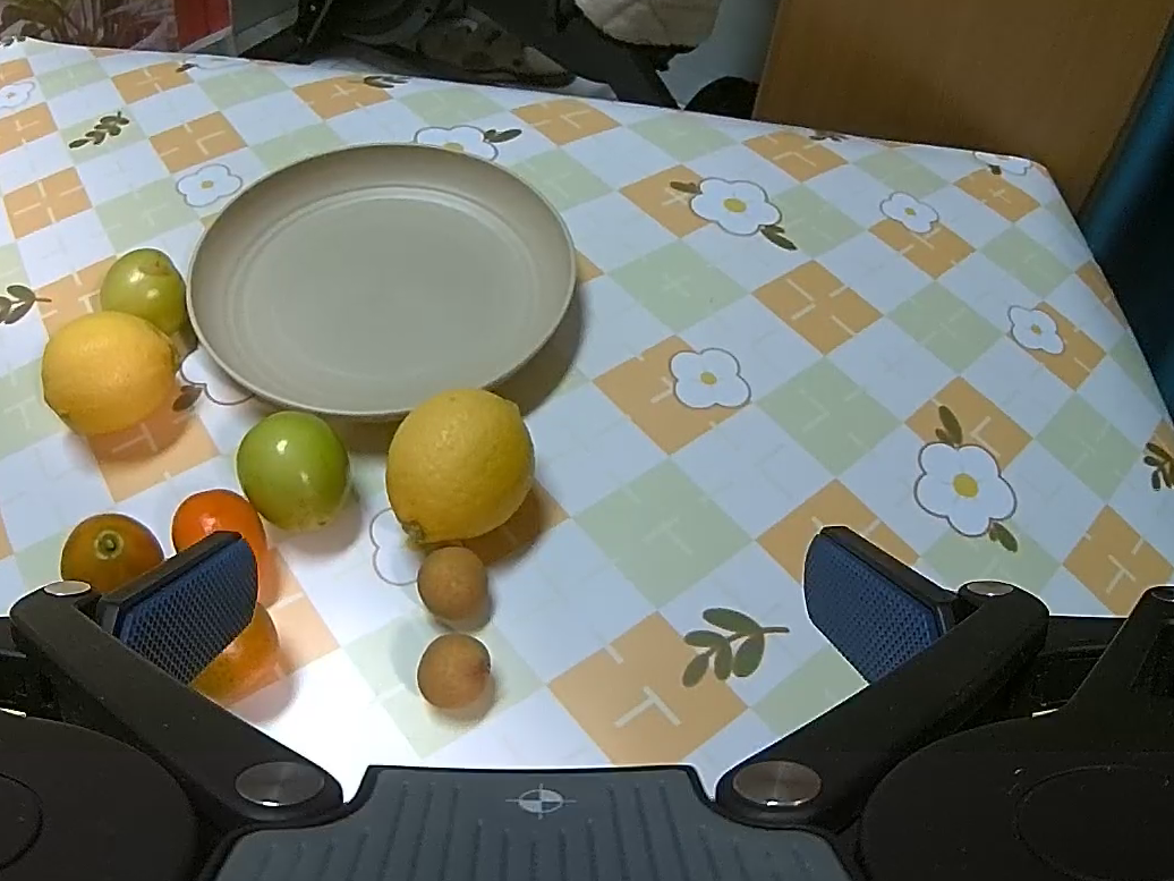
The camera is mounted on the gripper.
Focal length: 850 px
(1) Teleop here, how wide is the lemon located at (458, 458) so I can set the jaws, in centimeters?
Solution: 5.8 centimeters
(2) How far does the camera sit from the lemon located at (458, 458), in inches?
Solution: 12.5 inches
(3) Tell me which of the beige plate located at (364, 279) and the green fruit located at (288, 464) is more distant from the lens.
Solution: the beige plate
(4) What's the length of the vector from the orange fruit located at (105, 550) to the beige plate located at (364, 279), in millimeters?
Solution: 206 millimeters
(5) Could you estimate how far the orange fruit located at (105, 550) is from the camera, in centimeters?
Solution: 28.7 centimeters
